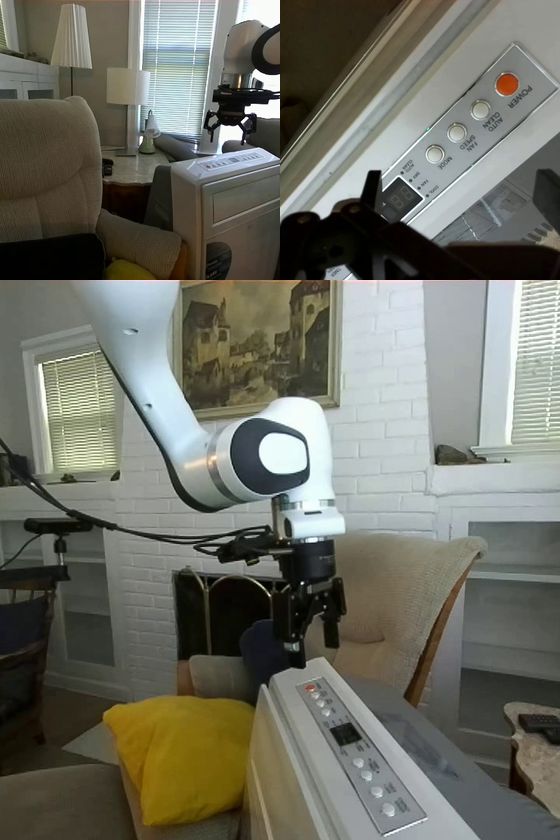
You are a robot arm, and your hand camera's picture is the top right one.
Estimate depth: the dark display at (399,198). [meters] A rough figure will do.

about 0.25m

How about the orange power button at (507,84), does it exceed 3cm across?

no

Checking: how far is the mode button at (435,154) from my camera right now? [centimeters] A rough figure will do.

about 23cm

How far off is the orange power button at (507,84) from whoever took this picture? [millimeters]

about 210mm

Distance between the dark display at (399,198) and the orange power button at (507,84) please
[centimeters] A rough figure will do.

about 13cm

